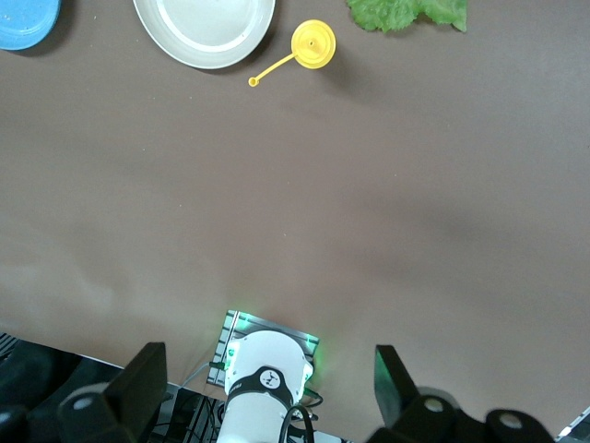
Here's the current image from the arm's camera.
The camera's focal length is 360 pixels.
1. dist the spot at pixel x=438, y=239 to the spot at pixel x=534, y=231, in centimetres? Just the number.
15.3
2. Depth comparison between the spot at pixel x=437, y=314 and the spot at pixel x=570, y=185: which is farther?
spot at pixel x=437, y=314
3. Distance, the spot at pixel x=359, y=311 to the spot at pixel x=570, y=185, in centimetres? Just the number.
40.3
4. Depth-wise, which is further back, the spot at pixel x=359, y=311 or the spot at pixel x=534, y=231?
spot at pixel x=359, y=311
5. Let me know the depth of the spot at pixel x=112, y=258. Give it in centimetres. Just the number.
69.6
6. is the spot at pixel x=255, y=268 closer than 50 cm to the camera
no
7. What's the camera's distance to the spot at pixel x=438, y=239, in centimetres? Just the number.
60.8
